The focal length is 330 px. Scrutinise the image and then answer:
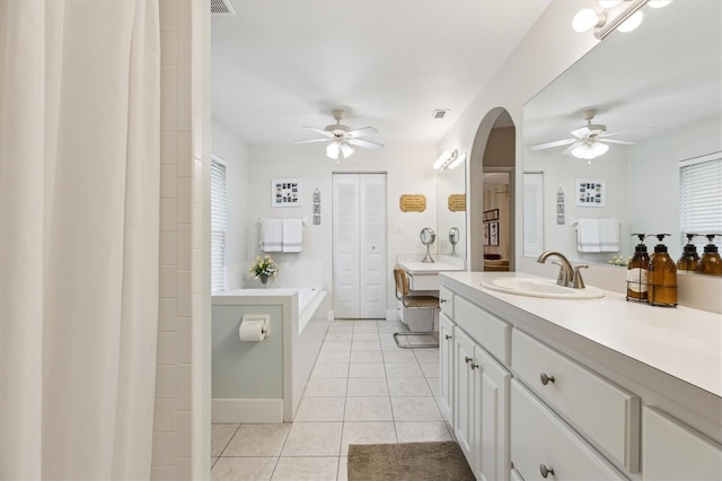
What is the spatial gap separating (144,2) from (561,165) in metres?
1.81

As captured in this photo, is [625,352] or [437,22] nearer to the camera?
[625,352]

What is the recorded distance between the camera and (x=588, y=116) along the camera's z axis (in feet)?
4.92

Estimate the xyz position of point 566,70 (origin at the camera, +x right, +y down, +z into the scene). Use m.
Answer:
(1.02, -0.84, 1.63)

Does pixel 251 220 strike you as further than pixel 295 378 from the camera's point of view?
Yes

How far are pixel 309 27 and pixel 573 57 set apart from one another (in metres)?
1.48

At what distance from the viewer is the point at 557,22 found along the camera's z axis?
1.74 meters

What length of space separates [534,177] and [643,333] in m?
1.37

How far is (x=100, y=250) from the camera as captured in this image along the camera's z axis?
1.97 ft

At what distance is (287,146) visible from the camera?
452 centimetres

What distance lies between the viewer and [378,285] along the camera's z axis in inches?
181

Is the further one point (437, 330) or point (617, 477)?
point (437, 330)

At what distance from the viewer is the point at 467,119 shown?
3.20m

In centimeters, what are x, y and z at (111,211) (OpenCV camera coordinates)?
(-47, -5, 62)

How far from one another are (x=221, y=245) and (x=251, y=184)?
1101mm

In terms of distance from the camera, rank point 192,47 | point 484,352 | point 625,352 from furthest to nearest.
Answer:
point 484,352
point 192,47
point 625,352

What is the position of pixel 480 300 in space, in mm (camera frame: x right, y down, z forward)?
(497, 252, 1378)

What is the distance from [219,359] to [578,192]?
2205 mm

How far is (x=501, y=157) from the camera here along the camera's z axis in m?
3.73

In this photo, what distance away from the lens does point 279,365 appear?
205 centimetres

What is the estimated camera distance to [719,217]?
979 mm

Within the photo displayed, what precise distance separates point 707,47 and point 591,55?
513 millimetres

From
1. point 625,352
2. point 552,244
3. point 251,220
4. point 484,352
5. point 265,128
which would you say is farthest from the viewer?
point 251,220
